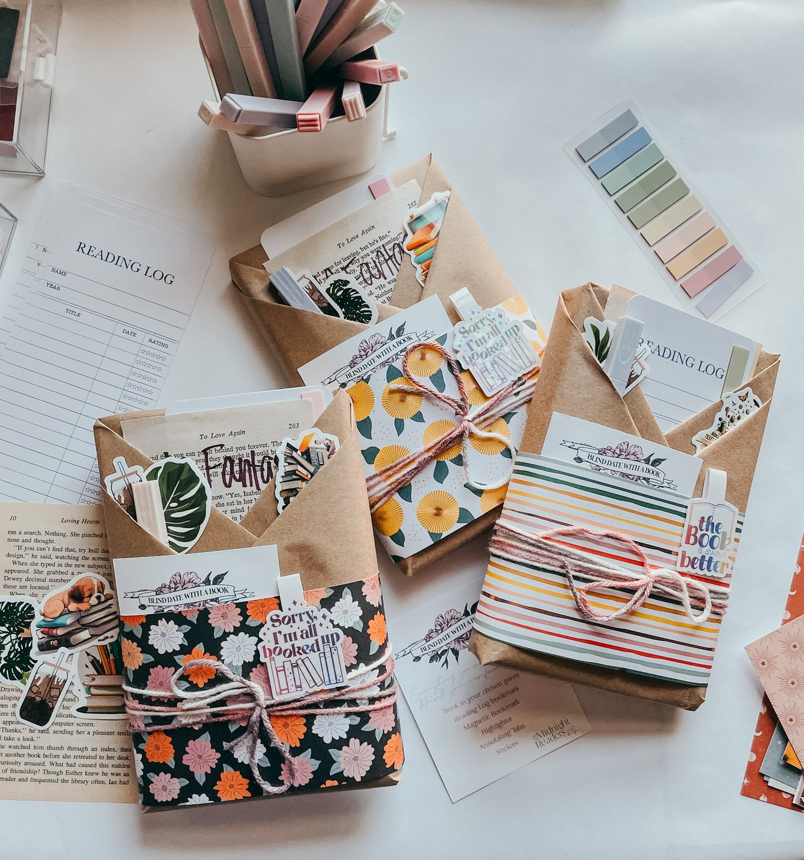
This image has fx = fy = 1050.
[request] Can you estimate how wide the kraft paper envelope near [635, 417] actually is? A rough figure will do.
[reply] approx. 117mm
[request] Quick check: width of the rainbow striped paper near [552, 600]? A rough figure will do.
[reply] approx. 138mm
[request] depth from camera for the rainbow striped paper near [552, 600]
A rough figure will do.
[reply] approx. 521mm
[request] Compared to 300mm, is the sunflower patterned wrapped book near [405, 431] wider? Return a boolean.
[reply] false
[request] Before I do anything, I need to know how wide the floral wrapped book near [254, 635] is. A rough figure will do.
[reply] approx. 125mm
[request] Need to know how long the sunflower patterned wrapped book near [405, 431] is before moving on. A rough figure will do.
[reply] approx. 198mm
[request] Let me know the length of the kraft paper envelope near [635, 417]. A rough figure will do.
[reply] approx. 200mm
